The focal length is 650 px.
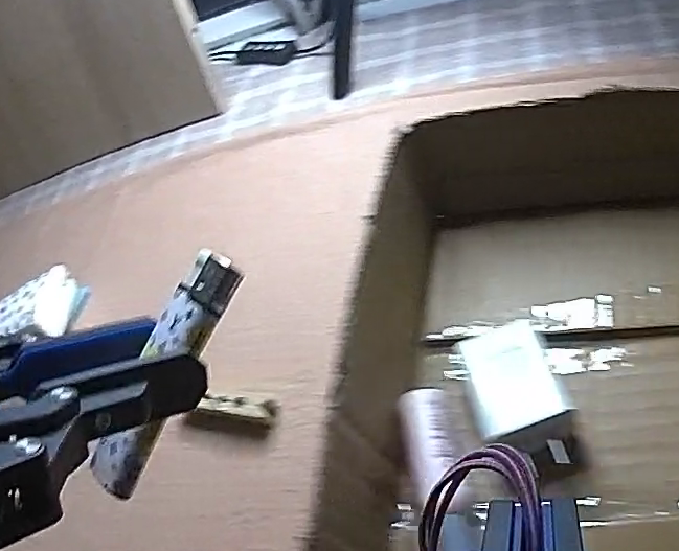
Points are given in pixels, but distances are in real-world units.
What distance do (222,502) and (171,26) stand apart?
371 mm

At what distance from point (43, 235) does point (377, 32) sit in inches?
13.27

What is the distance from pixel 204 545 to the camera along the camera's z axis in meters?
0.281

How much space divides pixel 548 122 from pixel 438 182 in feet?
0.212

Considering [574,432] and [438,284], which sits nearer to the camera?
[574,432]

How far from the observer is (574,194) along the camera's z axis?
0.996ft

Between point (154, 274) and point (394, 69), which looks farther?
point (394, 69)

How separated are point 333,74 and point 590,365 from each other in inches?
12.16

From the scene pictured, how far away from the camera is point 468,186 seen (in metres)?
0.319

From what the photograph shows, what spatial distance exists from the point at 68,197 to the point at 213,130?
0.163 meters

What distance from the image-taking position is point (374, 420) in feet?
0.797

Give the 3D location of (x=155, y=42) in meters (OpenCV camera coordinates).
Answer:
(-0.162, -0.191, 0.498)

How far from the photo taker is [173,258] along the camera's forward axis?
0.426 meters

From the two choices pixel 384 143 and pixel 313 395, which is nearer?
pixel 313 395

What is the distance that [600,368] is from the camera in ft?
0.815

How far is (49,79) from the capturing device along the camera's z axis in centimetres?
54.1

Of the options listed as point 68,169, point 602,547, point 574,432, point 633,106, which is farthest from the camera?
point 68,169

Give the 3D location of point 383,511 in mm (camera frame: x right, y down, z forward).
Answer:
(14, 89, 233)

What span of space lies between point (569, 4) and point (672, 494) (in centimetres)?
39.4

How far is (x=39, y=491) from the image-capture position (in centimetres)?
12.7

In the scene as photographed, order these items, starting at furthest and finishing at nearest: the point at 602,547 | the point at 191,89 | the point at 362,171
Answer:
1. the point at 191,89
2. the point at 362,171
3. the point at 602,547

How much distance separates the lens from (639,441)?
0.728 feet

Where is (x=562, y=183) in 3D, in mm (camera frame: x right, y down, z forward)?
(108, -47, 302)
